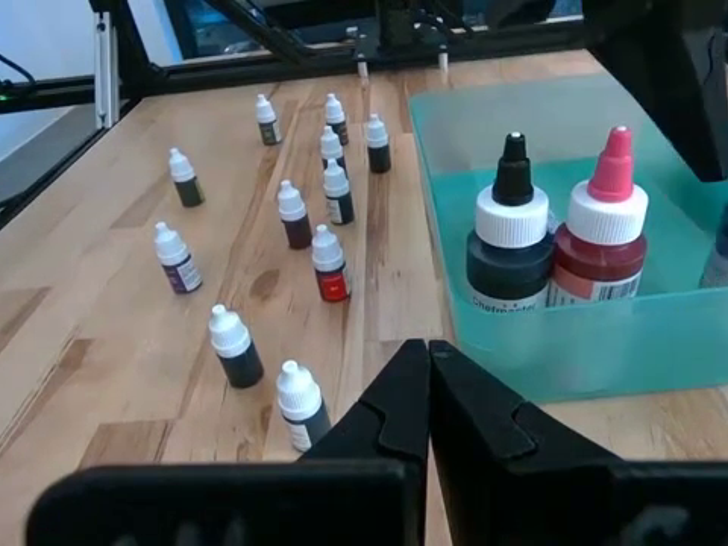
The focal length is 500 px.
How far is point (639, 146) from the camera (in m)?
0.374
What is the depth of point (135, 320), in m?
0.303
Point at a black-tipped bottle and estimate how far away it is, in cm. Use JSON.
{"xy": [508, 240], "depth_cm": 18.7}
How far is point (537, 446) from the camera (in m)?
0.061
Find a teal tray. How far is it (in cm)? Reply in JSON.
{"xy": [681, 338], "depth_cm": 20.5}
